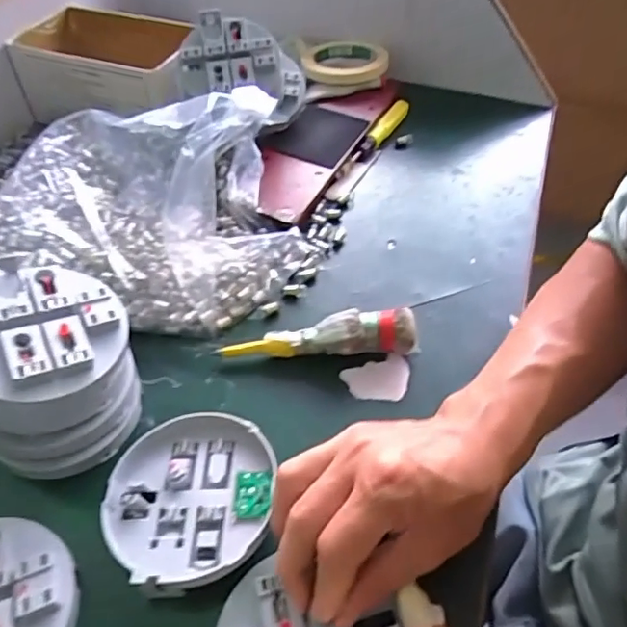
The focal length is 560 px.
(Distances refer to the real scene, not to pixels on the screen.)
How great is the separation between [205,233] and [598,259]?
329 mm

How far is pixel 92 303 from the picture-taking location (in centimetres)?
36.9

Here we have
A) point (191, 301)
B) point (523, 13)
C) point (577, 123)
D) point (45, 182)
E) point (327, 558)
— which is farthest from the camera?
point (577, 123)

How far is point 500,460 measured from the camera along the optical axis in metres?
0.326

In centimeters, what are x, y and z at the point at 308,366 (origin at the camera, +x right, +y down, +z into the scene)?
(-0.4, 4.1, 44.5)

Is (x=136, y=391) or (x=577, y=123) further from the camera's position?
(x=577, y=123)

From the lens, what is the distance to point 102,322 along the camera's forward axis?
1.184 ft

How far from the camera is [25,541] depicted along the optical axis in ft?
1.113

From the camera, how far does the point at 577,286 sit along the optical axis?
1.302 ft

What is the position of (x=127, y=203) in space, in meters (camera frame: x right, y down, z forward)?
(-0.177, -0.105, 0.532)

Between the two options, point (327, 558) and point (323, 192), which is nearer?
point (327, 558)

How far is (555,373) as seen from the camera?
0.359 metres

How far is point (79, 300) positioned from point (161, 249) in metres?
0.131

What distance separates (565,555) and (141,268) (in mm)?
414

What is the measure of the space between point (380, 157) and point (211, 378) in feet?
1.076

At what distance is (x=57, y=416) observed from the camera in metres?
0.368

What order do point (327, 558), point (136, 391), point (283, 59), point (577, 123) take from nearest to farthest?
point (327, 558) → point (136, 391) → point (283, 59) → point (577, 123)

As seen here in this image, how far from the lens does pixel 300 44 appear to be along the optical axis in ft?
2.338

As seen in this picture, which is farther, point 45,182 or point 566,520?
point 45,182

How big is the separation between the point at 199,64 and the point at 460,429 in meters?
0.433

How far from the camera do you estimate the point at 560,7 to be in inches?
56.77

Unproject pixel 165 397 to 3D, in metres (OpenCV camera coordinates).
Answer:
(-0.112, 0.063, 0.427)

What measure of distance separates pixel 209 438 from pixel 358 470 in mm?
128
